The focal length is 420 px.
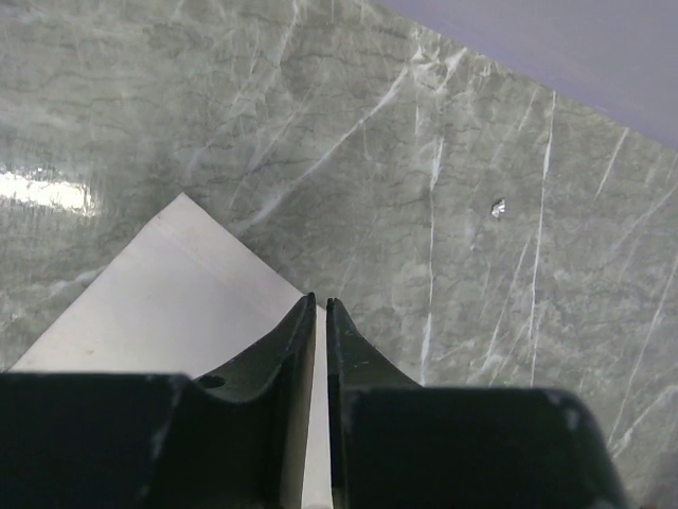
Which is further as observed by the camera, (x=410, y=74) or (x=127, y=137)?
(x=410, y=74)

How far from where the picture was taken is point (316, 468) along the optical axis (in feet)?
0.20

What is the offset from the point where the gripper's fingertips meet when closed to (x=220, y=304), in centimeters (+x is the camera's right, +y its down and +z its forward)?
(-5.2, 0.6, 5.8)

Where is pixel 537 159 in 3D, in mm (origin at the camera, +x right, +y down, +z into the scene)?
(142, -69, 292)

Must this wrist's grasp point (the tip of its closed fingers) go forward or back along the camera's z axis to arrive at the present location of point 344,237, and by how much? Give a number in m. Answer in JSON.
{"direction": "forward", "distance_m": 0.084}

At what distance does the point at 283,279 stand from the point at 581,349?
0.898ft

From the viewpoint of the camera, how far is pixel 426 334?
26.9cm

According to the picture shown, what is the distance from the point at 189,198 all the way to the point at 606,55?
0.28m

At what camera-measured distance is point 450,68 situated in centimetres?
24.8

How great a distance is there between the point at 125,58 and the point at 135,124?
27mm

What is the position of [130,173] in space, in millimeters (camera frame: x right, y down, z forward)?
(-91, -37, 182)

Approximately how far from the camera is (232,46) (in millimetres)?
193

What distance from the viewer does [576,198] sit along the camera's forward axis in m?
0.32

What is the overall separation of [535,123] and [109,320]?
0.943 ft

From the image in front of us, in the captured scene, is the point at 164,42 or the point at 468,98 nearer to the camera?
the point at 164,42

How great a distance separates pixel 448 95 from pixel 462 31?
39mm

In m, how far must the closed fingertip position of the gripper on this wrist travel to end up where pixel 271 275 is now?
0.07

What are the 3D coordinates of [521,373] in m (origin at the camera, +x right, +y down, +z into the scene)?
(0.142, 0.089, 0.316)

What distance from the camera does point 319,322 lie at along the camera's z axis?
116mm

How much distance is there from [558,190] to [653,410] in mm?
278

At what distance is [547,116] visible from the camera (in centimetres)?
29.0

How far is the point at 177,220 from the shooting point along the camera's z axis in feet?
0.63

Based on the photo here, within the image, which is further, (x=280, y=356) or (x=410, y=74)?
(x=410, y=74)

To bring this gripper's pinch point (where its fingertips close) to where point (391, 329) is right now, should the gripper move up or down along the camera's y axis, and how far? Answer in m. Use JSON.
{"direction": "down", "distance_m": 0.027}

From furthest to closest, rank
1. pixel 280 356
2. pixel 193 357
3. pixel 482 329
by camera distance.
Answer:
pixel 482 329
pixel 193 357
pixel 280 356

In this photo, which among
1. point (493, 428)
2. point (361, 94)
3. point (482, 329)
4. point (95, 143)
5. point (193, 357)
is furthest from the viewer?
point (482, 329)

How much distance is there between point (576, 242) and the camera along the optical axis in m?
0.32
